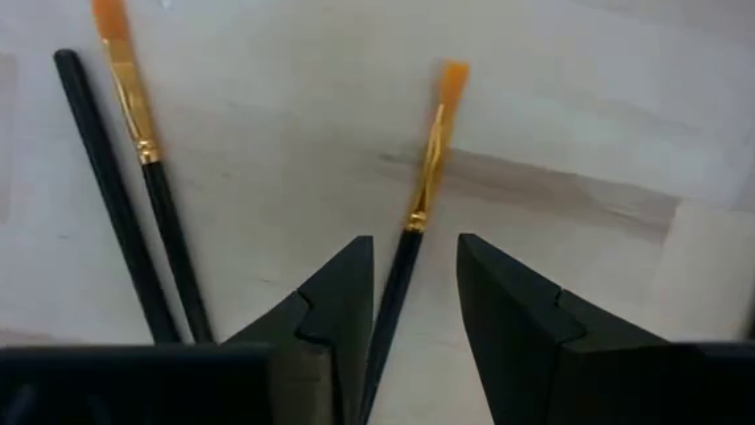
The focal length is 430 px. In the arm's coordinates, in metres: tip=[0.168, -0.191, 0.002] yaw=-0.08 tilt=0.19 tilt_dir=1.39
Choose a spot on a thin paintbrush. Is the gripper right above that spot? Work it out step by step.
Thin paintbrush: at (108, 3)
Spot straight below the gripper: (420, 246)
Gap right in the image ≈ -0.078 m
Gap up in the image ≈ 0.064 m
Image right, in the arm's axes = (cos(yaw), sin(yaw)) = (cos(-0.08), sin(-0.08)) = (0.997, -0.080)
Image up, in the arm's axes = (-sin(yaw), cos(yaw)) = (0.080, 0.997)
Move = gap right × image right + gap up × image up = -0.078 × (0.997, -0.080) + 0.064 × (0.080, 0.997) = (-0.073, 0.070) m
Target = tip + move = (0.168, -0.191) + (-0.073, 0.070) = (0.095, -0.121) m
Distance to move = √((-0.073)² + 0.070²) = 0.101 m
Lined up (within 0.02 m)? 0.101 ≥ 0.02, so no
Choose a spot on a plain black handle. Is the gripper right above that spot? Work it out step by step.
Plain black handle: at (70, 67)
Spot straight below the gripper: (420, 246)
Gap right in the image ≈ -0.089 m
Gap up in the image ≈ 0.048 m
Image right, in the arm's axes = (cos(yaw), sin(yaw)) = (cos(-0.08), sin(-0.08)) = (0.997, -0.080)
Image up, in the arm's axes = (-sin(yaw), cos(yaw)) = (0.080, 0.997)
Move = gap right × image right + gap up × image up = -0.089 × (0.997, -0.080) + 0.048 × (0.080, 0.997) = (-0.085, 0.055) m
Target = tip + move = (0.168, -0.191) + (-0.085, 0.055) = (0.083, -0.136) m
Distance to move = √((-0.085)² + 0.055²) = 0.101 m
Lined up (within 0.02 m)? 0.101 ≥ 0.02, so no
